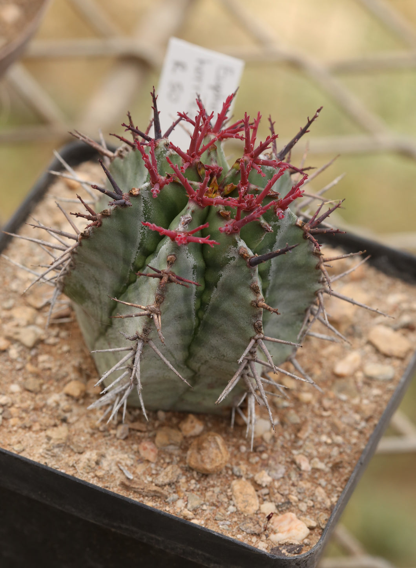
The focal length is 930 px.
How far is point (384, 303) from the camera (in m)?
0.278
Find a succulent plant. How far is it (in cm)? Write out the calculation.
Location: (195, 268)
Endpoints: (172, 407), (229, 98)
Size in the image = sqrt((229 - 172)^2 + (407 - 98)^2) = 314 px
Actual size ≈ 6.8 cm
Distance = focal length * actual size / size in the image = 930 * 6.8 / 314 = 20.1 cm
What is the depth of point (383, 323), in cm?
27.2
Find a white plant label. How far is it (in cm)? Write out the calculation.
Location: (193, 81)
Endpoints: (163, 132), (215, 51)
Size in the image = sqrt((215 - 163)^2 + (132 - 51)^2) = 96 px
Actual size ≈ 2.6 cm
Distance = focal length * actual size / size in the image = 930 * 2.6 / 96 = 25.2 cm
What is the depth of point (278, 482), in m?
0.223
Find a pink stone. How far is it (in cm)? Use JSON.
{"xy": [287, 528], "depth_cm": 21.1}
